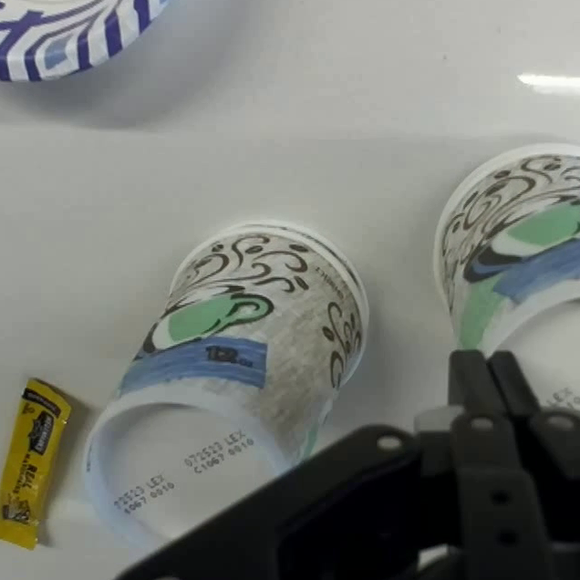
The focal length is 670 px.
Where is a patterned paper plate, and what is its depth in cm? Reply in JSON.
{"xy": [25, 33], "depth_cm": 24.3}
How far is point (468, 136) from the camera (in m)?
0.271
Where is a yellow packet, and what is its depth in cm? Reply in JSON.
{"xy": [31, 461], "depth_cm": 35.1}
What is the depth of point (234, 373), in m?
0.197
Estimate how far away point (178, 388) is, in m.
0.186
